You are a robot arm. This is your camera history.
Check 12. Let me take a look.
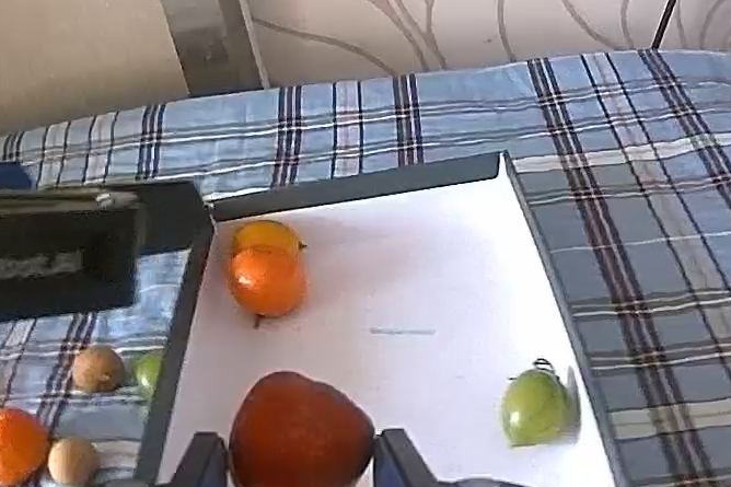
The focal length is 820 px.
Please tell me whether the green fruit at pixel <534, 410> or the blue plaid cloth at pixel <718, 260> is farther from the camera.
The blue plaid cloth

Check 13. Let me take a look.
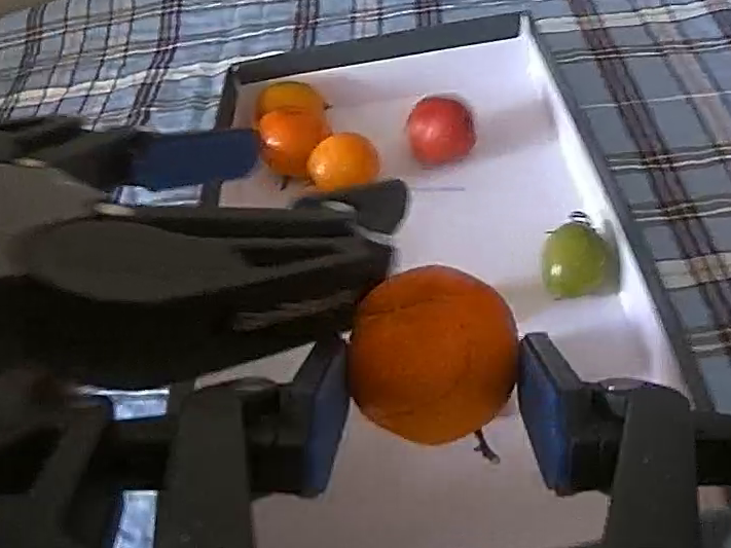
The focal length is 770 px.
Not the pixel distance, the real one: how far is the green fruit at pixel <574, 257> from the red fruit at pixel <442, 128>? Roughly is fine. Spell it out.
Eleven centimetres

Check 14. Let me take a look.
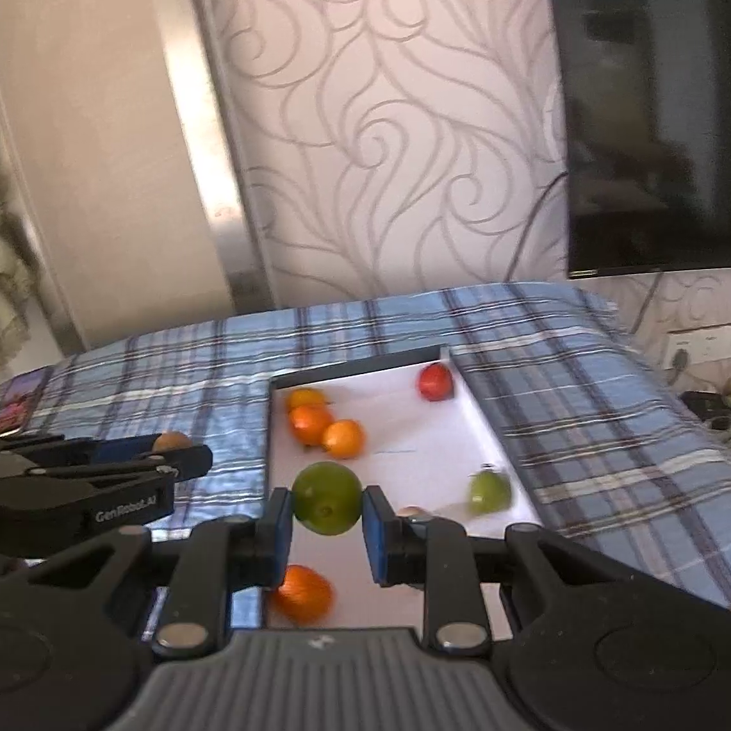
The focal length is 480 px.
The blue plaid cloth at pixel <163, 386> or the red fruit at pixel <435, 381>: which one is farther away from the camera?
The blue plaid cloth

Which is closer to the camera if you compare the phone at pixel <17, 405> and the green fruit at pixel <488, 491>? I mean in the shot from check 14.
The green fruit

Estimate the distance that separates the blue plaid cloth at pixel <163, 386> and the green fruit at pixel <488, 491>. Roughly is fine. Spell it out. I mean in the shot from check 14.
Forty centimetres

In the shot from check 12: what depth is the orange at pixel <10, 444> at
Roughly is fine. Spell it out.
Thirty-six centimetres

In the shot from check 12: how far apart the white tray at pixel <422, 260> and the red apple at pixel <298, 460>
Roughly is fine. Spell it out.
Thirty-one centimetres

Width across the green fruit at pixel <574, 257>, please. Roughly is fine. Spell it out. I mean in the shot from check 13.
Three centimetres

